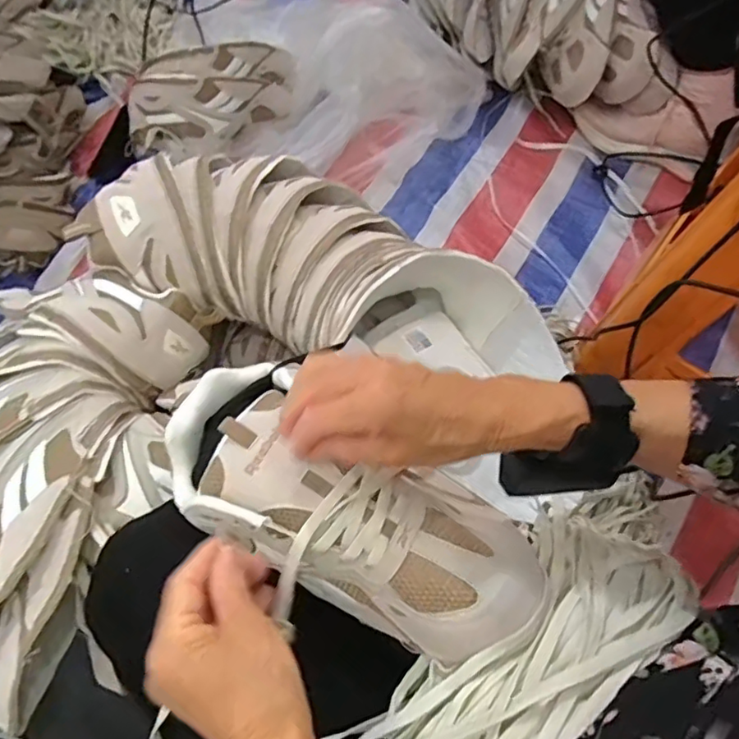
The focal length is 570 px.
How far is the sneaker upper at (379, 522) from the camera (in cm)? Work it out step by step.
Endpoints: (175, 411), (508, 638)
Physical size ≈ 27.0 cm
Size in pixels = √((508 − 175)² + (638 − 411)²) = 403 px
Distance from the camera = focal length × physical size / size in pixels = 570 × 27.0 / 403 = 38.2 cm
